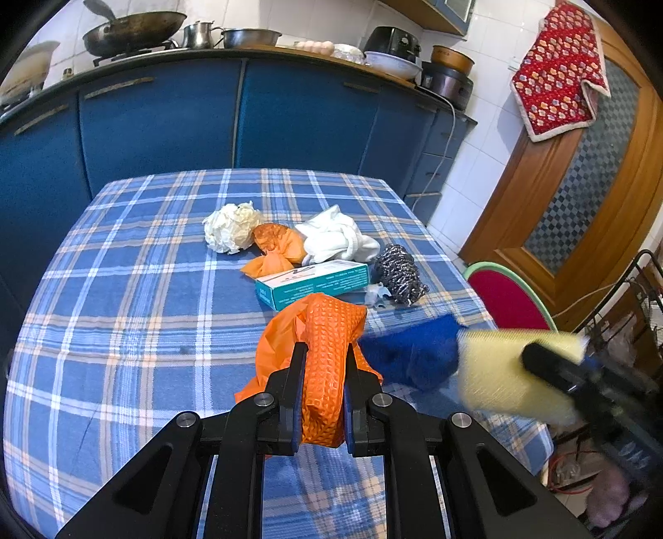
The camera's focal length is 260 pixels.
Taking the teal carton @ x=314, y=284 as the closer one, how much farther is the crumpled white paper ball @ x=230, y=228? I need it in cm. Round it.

Roughly 3 cm.

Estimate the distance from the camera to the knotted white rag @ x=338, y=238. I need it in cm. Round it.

Roughly 25 cm.

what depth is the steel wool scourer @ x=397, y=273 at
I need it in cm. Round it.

Roughly 24 cm.

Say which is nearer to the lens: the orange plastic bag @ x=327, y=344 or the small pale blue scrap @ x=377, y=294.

The orange plastic bag.

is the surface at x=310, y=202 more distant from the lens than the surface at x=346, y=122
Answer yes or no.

No.

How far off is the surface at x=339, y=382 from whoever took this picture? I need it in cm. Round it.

Roughly 9 cm.

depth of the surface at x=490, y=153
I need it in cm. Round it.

Roughly 103 cm.

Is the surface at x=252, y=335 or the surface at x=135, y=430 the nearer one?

The surface at x=135, y=430.

